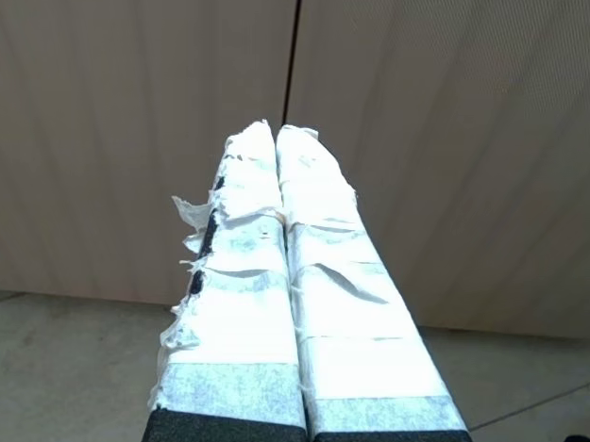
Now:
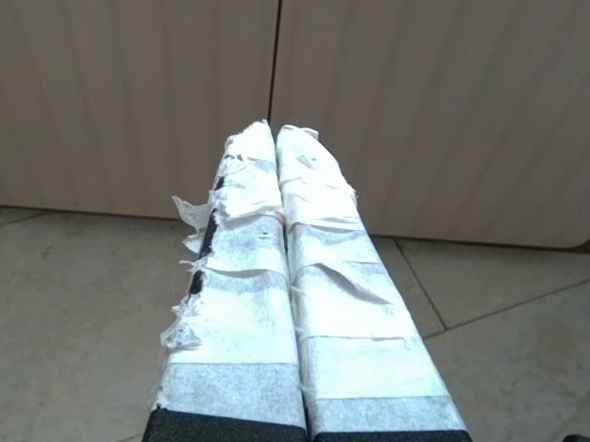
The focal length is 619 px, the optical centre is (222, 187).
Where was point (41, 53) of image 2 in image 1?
[11, 153]
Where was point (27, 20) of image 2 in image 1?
out of view
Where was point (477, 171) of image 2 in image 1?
[506, 272]
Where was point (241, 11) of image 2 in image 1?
[240, 119]
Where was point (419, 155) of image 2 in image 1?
[442, 255]
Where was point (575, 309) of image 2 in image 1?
out of view
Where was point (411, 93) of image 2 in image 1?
[435, 199]
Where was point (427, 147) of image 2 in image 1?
[451, 249]
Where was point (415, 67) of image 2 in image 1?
[442, 175]
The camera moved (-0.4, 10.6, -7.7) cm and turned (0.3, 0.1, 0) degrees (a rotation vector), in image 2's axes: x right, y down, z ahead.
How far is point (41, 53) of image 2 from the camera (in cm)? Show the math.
Match in image 1: (11, 153)
Lens distortion: small
Corrected for the turn = (11, 153) rotated by (-0.3, -0.1, 0) degrees = (10, 156)
Shift in y = 156 - 53 = 103 px
Pixels from centre = 156 - 187 = -31 px
Depth = (focal length * move down - pixels from centre * move ahead) / shift = (619 * 10.6 - (-31) * (-7.7)) / 103 = (6561.4 - 238.7) / 103 = 6322.7 / 103 = 61.4 cm
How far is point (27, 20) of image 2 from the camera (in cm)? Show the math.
Match in image 1: out of view, so can't triangulate
Estimated depth ≈ 57.2 cm
